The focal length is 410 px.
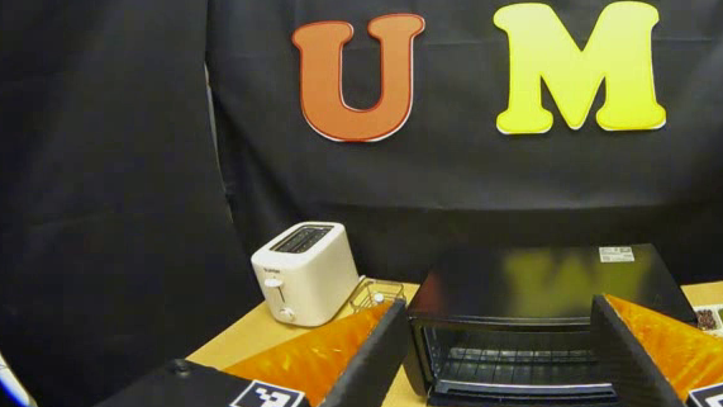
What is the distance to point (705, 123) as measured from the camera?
20.49 inches

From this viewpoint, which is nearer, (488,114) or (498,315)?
(498,315)

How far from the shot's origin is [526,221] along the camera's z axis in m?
0.713

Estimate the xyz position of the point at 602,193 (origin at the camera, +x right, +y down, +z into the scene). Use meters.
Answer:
(0.433, -0.009, 0.643)

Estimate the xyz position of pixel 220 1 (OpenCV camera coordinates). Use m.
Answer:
(-0.388, -0.510, 0.840)

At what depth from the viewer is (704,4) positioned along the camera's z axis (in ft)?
1.529

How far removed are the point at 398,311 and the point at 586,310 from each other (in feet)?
1.014

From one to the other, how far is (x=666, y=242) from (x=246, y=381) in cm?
80.5

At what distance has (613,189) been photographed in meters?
0.633

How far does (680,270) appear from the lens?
0.630 meters

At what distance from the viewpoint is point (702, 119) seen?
524mm

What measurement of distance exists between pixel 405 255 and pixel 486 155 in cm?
29.8

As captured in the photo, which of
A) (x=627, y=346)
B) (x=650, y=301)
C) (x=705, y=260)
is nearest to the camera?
(x=627, y=346)

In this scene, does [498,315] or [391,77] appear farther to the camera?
[391,77]

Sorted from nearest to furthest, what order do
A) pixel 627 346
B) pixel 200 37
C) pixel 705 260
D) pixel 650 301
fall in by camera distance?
pixel 627 346 < pixel 650 301 < pixel 705 260 < pixel 200 37

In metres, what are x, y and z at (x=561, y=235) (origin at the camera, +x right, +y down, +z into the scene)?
(0.369, 0.079, 0.694)

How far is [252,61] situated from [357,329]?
87.0 centimetres

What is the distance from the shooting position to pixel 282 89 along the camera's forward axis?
0.866 metres

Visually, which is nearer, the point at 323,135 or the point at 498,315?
the point at 498,315

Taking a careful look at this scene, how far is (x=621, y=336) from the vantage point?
10.1 cm

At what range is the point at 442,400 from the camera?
1.509ft

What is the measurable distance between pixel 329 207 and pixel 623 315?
0.795m

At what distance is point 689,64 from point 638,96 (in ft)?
0.437
